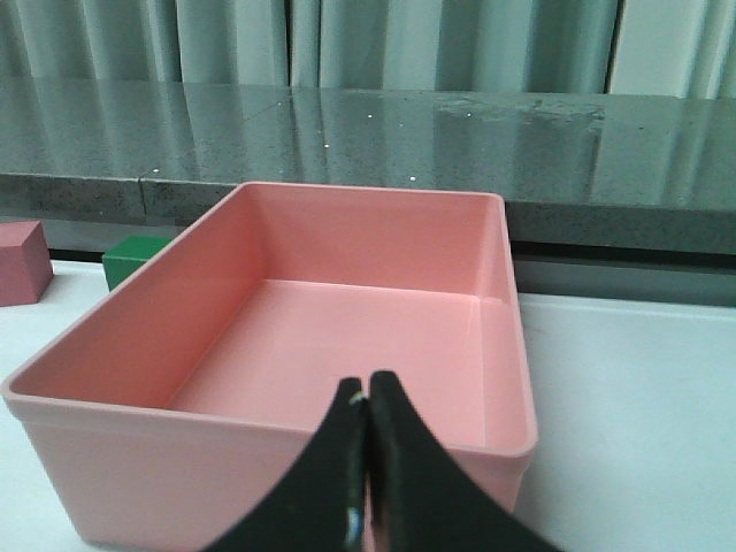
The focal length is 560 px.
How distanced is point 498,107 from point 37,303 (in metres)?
0.72

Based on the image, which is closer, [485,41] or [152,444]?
[152,444]

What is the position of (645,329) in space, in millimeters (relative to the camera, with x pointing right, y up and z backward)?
(231, -55, -479)

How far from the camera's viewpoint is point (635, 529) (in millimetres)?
302

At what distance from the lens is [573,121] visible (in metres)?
0.82

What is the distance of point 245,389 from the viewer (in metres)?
0.40

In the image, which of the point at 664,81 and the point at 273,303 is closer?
the point at 273,303

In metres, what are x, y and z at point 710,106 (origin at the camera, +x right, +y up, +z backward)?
(0.547, 0.256, -0.921)

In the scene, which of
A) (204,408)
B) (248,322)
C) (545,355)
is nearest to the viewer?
(204,408)

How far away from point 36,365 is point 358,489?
0.26m

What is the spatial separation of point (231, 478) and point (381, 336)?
0.23 meters

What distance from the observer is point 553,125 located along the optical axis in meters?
0.79

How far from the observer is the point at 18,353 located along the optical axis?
454 millimetres

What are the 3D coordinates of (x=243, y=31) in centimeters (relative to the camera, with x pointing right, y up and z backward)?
(-24.9, 44.7, -109.1)

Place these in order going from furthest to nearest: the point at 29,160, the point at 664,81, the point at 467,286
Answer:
the point at 664,81
the point at 29,160
the point at 467,286

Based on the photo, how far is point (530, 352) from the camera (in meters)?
0.45

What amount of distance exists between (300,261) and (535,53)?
75.4 cm

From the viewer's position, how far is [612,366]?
1.419 ft

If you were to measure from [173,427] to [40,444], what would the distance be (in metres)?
0.07

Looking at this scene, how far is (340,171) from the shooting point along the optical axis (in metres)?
0.58

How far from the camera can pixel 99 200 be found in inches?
22.26

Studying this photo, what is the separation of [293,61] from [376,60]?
0.535ft

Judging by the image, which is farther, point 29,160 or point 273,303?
point 29,160
